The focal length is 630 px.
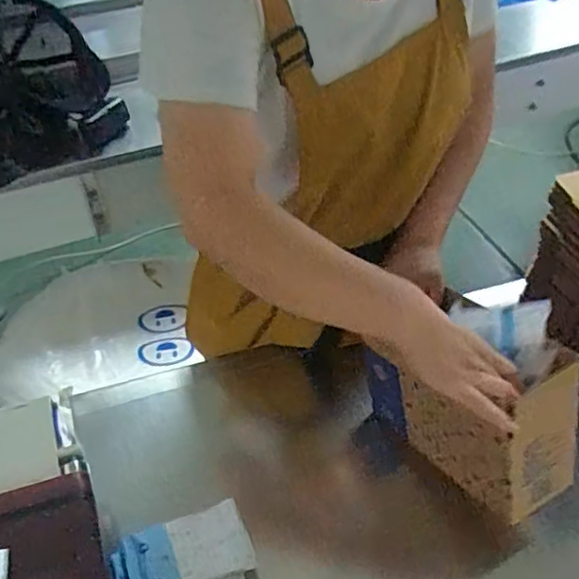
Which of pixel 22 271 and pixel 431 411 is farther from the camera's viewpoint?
pixel 22 271

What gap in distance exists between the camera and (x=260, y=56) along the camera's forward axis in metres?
0.61

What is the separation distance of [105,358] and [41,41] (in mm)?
572

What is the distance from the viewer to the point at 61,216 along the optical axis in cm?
120.1

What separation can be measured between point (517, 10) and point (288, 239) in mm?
1115

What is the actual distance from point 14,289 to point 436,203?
4.674 ft

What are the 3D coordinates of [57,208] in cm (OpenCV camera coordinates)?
(-43.7, -14.8, 119.0)

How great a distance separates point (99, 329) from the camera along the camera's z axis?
120.2 cm

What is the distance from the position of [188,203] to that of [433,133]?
0.30m

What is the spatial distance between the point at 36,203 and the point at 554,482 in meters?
0.98

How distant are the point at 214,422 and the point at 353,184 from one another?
438 mm

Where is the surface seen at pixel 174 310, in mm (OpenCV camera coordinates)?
(-217, 43, 1181)

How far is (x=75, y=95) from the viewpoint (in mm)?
1229

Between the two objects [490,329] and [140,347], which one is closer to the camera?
[490,329]

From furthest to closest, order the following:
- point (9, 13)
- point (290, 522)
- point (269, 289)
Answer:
point (9, 13), point (290, 522), point (269, 289)

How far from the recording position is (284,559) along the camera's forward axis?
3.191 feet

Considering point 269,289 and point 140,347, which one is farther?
point 140,347

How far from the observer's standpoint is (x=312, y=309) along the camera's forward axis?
59.4 centimetres

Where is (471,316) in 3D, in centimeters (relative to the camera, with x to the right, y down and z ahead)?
(17.7, 2.8, 62.5)

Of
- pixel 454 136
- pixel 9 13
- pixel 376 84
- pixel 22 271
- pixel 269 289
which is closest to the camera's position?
pixel 269 289

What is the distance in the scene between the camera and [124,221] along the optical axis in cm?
124.4

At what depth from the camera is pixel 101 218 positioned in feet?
4.02

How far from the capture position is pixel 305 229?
589 millimetres
